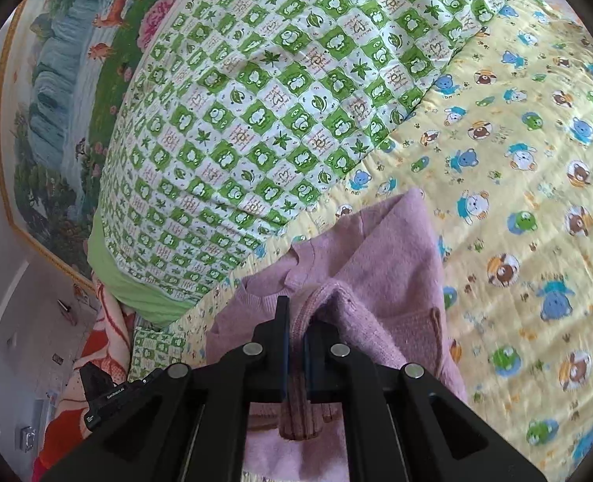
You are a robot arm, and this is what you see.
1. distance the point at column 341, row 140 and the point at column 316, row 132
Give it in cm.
4.0 centimetres.
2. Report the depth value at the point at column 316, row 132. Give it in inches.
13.1 inches.
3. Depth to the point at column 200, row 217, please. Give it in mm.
430 millimetres.
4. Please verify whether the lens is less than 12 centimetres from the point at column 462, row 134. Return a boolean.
False
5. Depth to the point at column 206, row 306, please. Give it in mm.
587 millimetres.
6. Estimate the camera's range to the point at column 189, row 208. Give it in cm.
41.5 centimetres.
